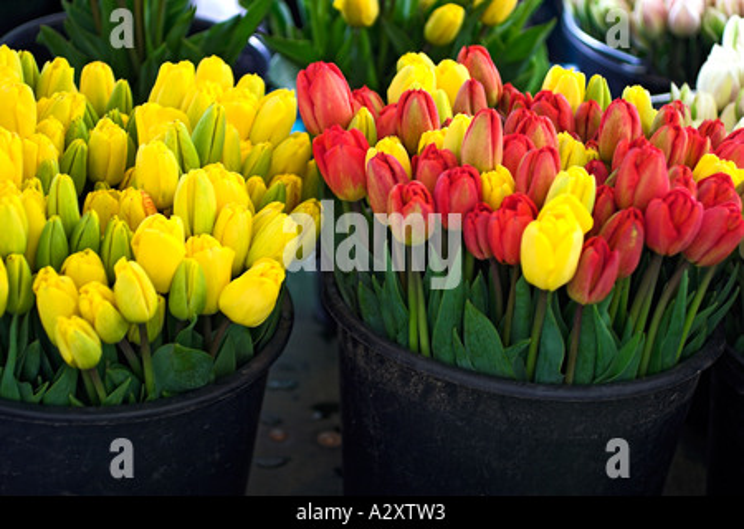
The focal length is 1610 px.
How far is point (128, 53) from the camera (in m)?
1.588
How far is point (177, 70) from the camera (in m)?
1.414
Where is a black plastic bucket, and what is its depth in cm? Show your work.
Location: (500, 425)
Endpoints: (341, 412), (678, 438)
Span in pixels = √((678 - 341)² + (438 - 412)²) = 338 px
Real span ≈ 27.9 cm
Depth = focal length · real span / span in pixels = 1610 · 27.9 / 338 = 132.9 cm
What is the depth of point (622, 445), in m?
1.318
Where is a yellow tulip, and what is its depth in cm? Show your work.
Location: (551, 252)
Endpoints: (539, 288), (561, 217)
Span in pixels = √((561 - 539)² + (288 - 217)²) = 74 px
Real span ≈ 5.4 cm
Depth = focal length · real span / span in pixels = 1610 · 5.4 / 74 = 117.5 cm
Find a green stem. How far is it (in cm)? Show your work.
Location: (660, 314)
Endpoints: (639, 374), (685, 260)
Span in pixels = √((685 - 639)² + (374 - 260)²) = 123 px
Real span ≈ 9.7 cm
Depth = focal length · real span / span in pixels = 1610 · 9.7 / 123 = 127.0 cm
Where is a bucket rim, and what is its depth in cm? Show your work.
Location: (515, 386)
Endpoints: (329, 313), (696, 379)
Span in pixels = √((696 - 329)² + (379 - 313)²) = 373 px
Real span ≈ 29.7 cm
Depth = focal length · real span / span in pixels = 1610 · 29.7 / 373 = 128.2 cm
